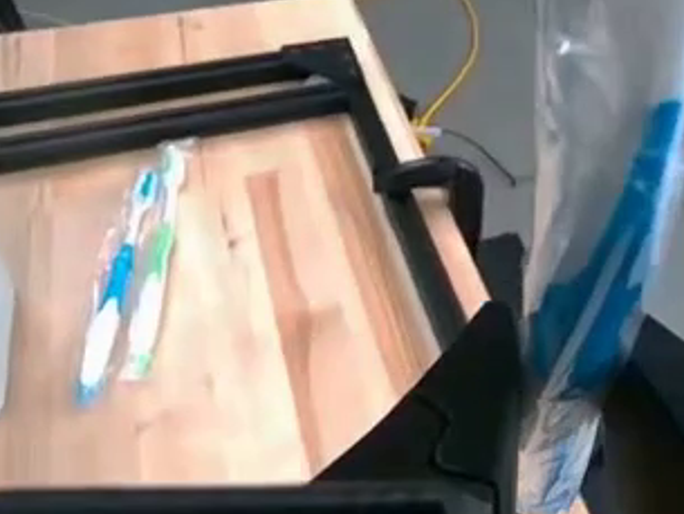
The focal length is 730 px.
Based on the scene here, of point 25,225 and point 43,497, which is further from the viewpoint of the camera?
point 25,225

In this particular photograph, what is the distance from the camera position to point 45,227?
568 mm

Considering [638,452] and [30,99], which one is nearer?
[638,452]

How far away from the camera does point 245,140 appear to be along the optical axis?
61.4 cm

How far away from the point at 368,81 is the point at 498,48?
1.645 meters

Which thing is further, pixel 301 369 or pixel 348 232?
pixel 348 232

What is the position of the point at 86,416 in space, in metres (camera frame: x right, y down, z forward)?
(-0.145, 0.092, 0.472)

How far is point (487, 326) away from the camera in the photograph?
0.093 m

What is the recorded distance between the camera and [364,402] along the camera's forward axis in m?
0.461

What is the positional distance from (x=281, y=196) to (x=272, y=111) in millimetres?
91

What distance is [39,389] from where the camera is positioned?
48.6cm

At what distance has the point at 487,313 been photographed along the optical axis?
0.329 ft

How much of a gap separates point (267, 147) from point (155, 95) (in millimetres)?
115

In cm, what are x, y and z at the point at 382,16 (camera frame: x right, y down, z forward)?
(12.8, -75.5, 227.0)

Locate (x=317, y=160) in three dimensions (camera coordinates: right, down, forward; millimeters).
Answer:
(-17, -77, 595)

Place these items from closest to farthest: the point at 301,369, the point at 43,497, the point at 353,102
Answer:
1. the point at 43,497
2. the point at 301,369
3. the point at 353,102

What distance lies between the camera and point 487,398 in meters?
0.073

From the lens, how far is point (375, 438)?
6.8cm

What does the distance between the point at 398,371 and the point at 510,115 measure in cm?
160.6

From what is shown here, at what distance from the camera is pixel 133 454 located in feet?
1.489

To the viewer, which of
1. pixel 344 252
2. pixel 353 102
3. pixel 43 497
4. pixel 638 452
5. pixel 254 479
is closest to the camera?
pixel 43 497

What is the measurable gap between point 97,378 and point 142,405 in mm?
32

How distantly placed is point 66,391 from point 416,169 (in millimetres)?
266
